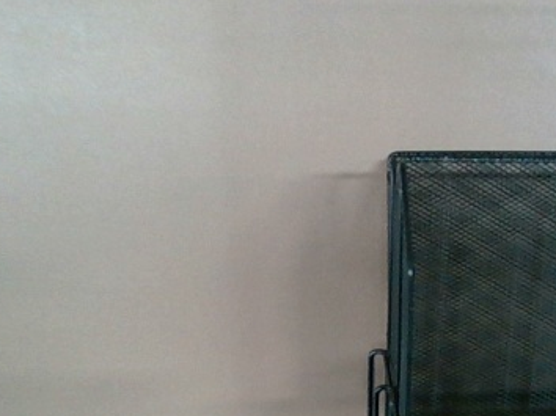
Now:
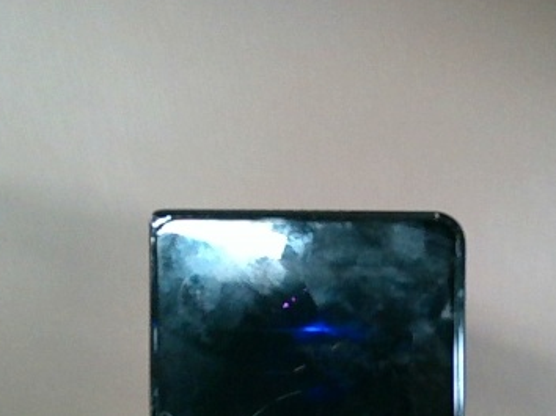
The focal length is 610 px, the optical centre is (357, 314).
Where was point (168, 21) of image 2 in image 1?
out of view
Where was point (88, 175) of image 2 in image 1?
out of view
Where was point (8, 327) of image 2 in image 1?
[266, 114]
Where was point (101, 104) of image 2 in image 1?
out of view
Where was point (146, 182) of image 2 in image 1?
out of view
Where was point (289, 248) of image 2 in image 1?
out of view
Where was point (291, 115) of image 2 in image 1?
out of view
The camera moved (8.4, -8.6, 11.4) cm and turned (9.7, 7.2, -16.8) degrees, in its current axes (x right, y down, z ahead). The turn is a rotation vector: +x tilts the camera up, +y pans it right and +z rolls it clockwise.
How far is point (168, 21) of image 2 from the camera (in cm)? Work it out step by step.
Match in image 1: out of view, so can't triangulate
Depth by eye ≈ 26.6 cm
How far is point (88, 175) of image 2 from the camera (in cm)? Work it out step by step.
Match in image 1: out of view, so can't triangulate
Depth by eye ≈ 27.1 cm
